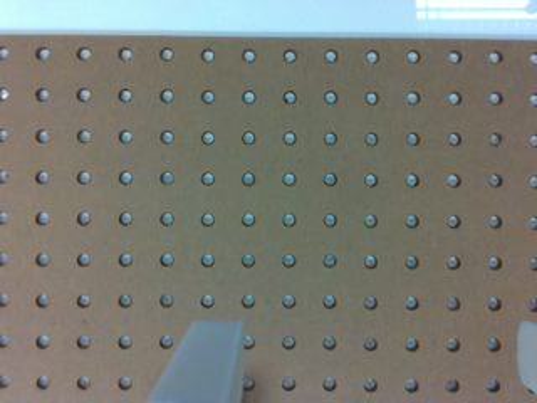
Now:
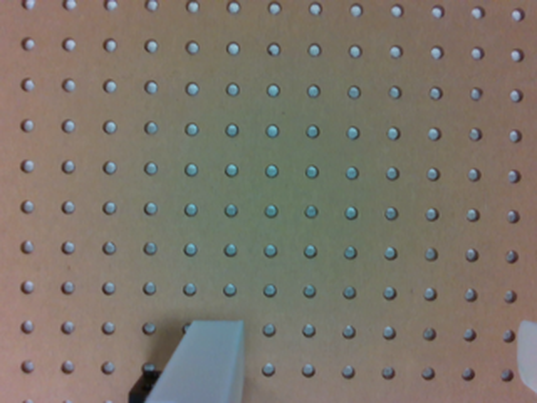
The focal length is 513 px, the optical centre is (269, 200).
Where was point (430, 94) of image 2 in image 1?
[449, 141]
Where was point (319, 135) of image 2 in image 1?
[337, 182]
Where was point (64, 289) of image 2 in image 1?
[80, 342]
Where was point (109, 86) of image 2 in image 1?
[125, 136]
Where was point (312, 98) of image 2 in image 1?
[329, 145]
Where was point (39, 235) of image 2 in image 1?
[54, 288]
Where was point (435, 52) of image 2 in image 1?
[453, 98]
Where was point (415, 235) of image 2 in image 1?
[436, 284]
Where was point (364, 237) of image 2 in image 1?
[384, 286]
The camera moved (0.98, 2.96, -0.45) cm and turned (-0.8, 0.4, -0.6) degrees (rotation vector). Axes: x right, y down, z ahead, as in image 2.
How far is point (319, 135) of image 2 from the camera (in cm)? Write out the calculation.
Same point in image 1: (337, 182)
Lens distortion: small
Corrected for the turn = (337, 182) rotated by (0.8, -0.4, 0.6) degrees = (334, 176)
Shift in y = 176 − 135 = 41 px
Pixels from centre = 176 − 200 = -24 px
Depth = (focal length × move down − pixels from centre × move ahead) / shift = (513 × 2.96 − (-24) × (-0.45)) / 41 = (1518.48 − 10.8) / 41 = 1507.68 / 41 = 36.8 cm
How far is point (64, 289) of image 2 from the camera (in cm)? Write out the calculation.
Same point in image 1: (80, 342)
Lens distortion: small
Corrected for the turn = (80, 342) rotated by (0.8, -0.4, 0.6) degrees = (75, 333)
Shift in y = 333 − 289 = 44 px
Pixels from centre = 333 − 200 = 133 px
Depth = (focal length × move down − pixels from centre × move ahead) / shift = (513 × 2.96 − 133 × (-0.45)) / 44 = (1518.48 − (-59.85)) / 44 = 1578.33 / 44 = 35.9 cm
